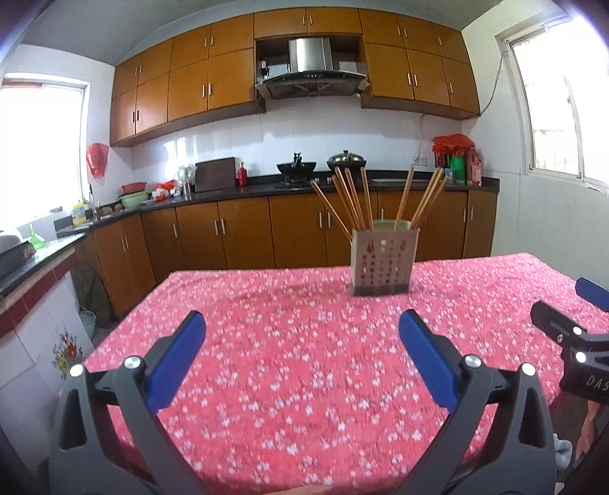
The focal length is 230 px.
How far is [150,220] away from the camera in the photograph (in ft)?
5.392

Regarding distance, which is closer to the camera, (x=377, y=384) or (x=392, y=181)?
(x=377, y=384)

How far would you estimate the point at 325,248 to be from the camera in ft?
5.508

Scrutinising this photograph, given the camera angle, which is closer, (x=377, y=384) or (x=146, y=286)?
(x=377, y=384)

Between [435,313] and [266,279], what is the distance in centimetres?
38.9

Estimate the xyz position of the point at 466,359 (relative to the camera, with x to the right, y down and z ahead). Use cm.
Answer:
(6.0, 4.1, 6.4)

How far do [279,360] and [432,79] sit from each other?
224.7cm

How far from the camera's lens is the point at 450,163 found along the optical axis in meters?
1.790

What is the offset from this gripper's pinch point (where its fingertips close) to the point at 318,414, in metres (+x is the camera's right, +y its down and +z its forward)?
(0.018, 0.154, 0.088)

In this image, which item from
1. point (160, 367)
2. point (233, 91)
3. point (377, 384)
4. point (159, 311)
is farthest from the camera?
point (233, 91)

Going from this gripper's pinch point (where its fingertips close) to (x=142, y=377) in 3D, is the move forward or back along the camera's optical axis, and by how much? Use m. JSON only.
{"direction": "back", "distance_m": 0.072}

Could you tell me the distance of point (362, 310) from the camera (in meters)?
0.415

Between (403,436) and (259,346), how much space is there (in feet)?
0.807

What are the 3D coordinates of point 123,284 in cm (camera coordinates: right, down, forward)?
(-136.9, 27.6, 138.0)

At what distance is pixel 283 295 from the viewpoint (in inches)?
19.23

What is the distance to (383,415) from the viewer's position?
8.07 inches

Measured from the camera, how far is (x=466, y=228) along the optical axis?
1.576m

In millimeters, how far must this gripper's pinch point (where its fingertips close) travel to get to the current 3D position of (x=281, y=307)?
326

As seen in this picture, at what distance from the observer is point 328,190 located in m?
1.548

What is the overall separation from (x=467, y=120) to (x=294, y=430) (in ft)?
8.841

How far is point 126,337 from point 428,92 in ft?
7.553

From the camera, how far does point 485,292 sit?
1.346 ft

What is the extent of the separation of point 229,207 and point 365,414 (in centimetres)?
158.5

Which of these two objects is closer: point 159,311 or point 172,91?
point 159,311

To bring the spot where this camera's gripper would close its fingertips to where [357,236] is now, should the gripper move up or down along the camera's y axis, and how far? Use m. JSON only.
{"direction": "up", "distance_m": 0.056}

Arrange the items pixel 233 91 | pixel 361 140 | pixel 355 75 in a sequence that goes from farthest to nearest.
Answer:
1. pixel 361 140
2. pixel 233 91
3. pixel 355 75

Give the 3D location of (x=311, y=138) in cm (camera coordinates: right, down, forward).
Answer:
(7.9, -99.5, 195.5)
